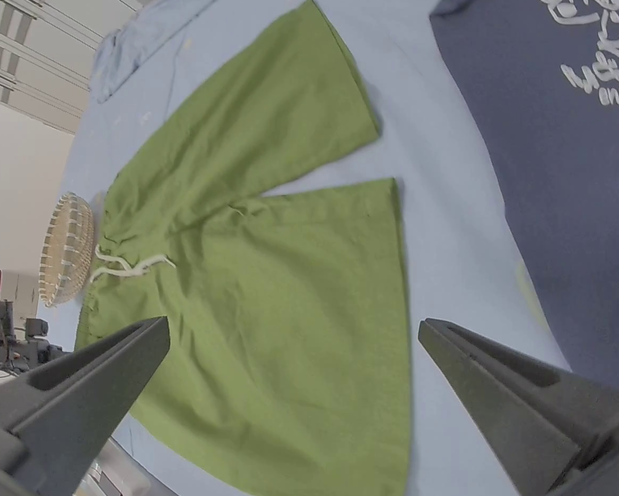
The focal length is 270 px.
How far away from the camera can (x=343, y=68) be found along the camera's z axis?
0.730 feet

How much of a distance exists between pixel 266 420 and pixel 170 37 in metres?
0.810

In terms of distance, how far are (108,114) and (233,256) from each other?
80.9 centimetres

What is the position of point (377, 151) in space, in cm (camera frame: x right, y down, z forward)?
(5.5, -7.4, 20.7)

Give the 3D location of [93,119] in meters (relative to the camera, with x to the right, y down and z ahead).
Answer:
(-0.826, -0.452, 0.784)

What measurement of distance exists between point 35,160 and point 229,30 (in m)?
3.264

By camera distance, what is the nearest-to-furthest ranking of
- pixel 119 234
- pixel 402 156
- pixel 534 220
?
pixel 534 220 < pixel 402 156 < pixel 119 234

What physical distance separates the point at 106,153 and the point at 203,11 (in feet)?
1.445

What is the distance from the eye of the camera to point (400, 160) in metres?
0.197

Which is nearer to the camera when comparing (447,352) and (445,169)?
(447,352)

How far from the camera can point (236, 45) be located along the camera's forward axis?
0.342m

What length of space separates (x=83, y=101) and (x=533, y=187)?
7.538 feet

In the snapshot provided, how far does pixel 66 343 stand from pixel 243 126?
0.703m

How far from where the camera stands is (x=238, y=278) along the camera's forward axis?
25.6cm

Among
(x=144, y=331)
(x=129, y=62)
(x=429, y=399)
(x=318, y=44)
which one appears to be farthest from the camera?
(x=129, y=62)

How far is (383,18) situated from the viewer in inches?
8.52

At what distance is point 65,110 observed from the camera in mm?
1397

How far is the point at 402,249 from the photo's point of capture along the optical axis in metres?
0.187

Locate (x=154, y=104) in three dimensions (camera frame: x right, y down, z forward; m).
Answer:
(-0.323, -0.285, 0.465)

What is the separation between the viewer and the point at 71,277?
1.407 ft

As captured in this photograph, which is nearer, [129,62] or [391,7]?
[391,7]

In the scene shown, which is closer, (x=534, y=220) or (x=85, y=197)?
(x=534, y=220)

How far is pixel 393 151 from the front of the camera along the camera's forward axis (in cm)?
20.1
